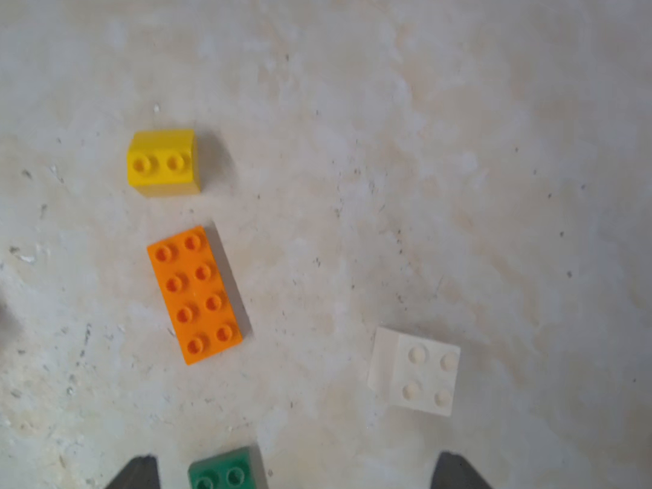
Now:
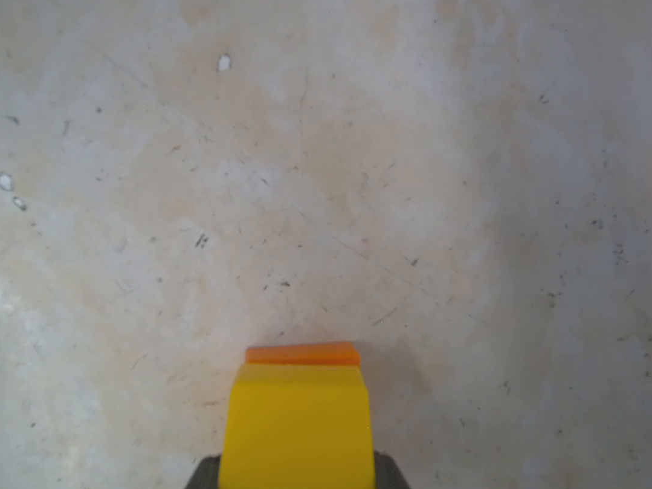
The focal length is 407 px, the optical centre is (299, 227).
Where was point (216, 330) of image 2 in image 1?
[156, 236]
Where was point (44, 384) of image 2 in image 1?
[69, 267]
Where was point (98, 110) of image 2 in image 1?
[98, 133]
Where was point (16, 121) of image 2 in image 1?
[60, 141]
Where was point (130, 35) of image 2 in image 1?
[112, 99]
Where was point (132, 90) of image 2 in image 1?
[114, 123]
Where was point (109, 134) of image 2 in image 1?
[103, 144]
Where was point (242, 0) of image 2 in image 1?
[164, 80]
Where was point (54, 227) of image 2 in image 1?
[76, 188]
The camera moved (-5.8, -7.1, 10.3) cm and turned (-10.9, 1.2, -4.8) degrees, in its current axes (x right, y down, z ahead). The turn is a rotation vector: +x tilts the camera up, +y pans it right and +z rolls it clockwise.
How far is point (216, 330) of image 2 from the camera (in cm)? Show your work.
In image 1: (156, 236)
Lens distortion: small, but non-square pixels can throw off triangulation
Estimated depth ~ 11.2 cm
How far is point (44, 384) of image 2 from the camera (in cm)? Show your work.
In image 1: (69, 267)
Lens distortion: small, but non-square pixels can throw off triangulation
Estimated depth ~ 10.8 cm
